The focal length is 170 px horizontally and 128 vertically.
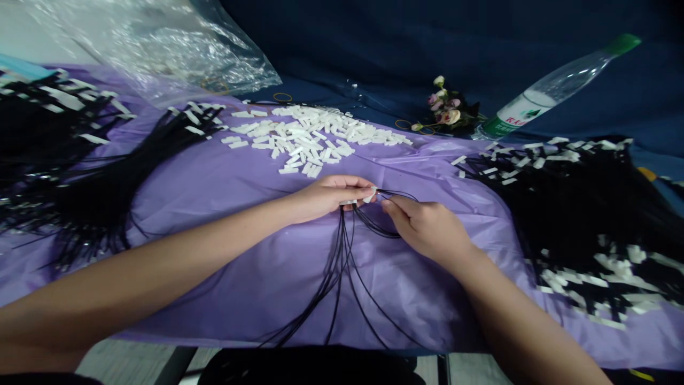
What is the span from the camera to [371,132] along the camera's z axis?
36.5cm

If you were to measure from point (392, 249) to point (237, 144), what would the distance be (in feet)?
1.119

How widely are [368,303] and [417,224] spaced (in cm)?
13.6

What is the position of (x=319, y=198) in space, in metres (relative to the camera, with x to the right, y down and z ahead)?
(-0.034, 0.013, 0.199)

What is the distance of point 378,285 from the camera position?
0.205 meters

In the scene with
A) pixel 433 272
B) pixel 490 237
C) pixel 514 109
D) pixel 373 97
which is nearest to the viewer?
pixel 433 272

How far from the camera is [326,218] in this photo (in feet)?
0.807

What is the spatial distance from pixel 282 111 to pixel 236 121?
0.094 metres

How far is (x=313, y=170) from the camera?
29.0cm

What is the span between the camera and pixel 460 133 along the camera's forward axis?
16.06 inches

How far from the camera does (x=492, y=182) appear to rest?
0.336 meters

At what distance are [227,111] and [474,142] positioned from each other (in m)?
0.540

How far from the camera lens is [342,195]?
207 mm

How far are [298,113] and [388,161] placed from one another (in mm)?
235

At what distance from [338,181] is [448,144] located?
0.297m

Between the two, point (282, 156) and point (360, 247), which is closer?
point (360, 247)

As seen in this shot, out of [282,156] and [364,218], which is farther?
[282,156]

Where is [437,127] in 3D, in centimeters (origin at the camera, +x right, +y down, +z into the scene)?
(22.0, -20.5, 41.3)

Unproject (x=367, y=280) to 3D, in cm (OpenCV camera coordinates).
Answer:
(2.3, 14.6, 20.7)

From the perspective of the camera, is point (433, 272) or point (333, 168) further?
point (333, 168)

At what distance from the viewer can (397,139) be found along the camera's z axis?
0.368 meters

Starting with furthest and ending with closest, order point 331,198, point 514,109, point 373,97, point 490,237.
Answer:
point 373,97 → point 514,109 → point 490,237 → point 331,198

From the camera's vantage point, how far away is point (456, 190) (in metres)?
0.308
